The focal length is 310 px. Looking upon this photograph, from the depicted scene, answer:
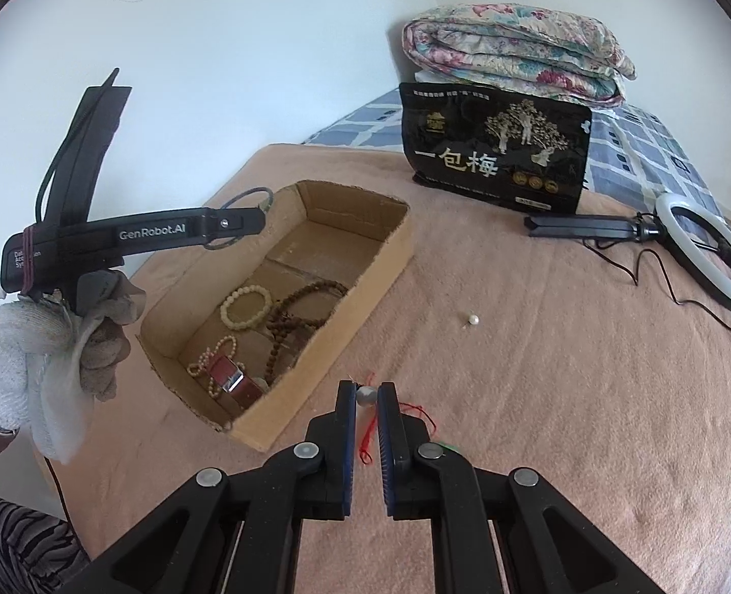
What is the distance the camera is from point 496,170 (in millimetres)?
330

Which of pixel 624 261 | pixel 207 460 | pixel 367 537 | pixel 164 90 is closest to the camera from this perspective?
pixel 367 537

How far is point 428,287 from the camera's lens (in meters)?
0.303

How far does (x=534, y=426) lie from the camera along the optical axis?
198 millimetres

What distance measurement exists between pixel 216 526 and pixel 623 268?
15.51 inches

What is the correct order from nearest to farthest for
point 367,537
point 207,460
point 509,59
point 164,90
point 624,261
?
point 367,537 < point 207,460 < point 624,261 < point 164,90 < point 509,59

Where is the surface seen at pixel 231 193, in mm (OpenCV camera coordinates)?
(-241, -189, 509)

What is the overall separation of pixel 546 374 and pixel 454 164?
0.272 metres

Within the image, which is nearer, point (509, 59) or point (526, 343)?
point (526, 343)

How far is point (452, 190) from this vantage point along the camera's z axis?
15.75 inches

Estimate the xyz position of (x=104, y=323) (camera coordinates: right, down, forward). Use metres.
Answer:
(-0.160, 0.015, 0.143)

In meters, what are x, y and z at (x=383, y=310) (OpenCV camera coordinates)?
(0.017, 0.013, 0.295)

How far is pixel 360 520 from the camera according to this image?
17.9 cm

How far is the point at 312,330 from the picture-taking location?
27.6cm

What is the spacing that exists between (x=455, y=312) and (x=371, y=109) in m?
0.727

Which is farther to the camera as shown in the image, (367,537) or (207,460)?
(207,460)

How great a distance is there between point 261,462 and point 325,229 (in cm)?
27.3

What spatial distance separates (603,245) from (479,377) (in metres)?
0.247

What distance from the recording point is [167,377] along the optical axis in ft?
0.716

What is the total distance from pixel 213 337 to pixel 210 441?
0.361ft

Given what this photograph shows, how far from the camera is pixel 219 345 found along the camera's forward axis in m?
0.288

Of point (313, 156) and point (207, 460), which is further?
point (313, 156)

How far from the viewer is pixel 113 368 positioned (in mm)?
153
